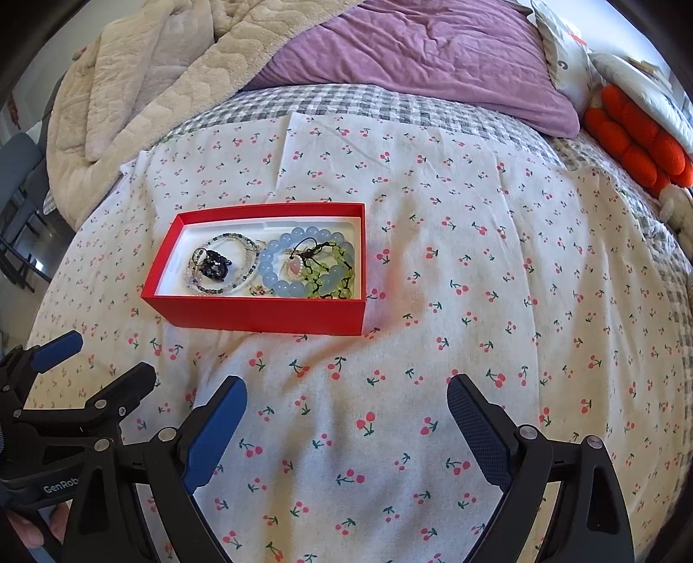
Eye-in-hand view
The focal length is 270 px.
d(the red box near column 256, row 314, the cherry-print cloth near column 498, row 303): 20.3 cm
the checked bedspread near column 347, row 102 depth estimate: 33.3 cm
the cherry-print cloth near column 498, row 303 distance to camera: 21.3 cm
the red box near column 256, row 314 distance from lens: 18.4 cm
line length the checked bedspread near column 347, row 102 to pixel column 237, row 467: 48.1 cm
range to pixel column 326, row 409: 18.0 cm
